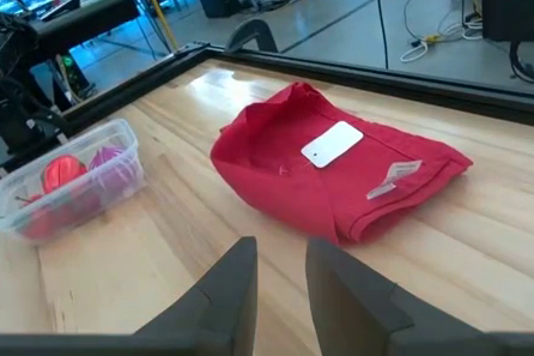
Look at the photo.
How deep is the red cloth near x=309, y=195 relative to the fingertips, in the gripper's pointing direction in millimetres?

173 mm.

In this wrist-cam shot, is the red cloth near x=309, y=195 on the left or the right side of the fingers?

Right.

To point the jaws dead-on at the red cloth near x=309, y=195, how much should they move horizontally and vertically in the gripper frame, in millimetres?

Right 34 mm; down 56 mm.

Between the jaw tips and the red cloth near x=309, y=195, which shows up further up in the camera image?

The red cloth near x=309, y=195.

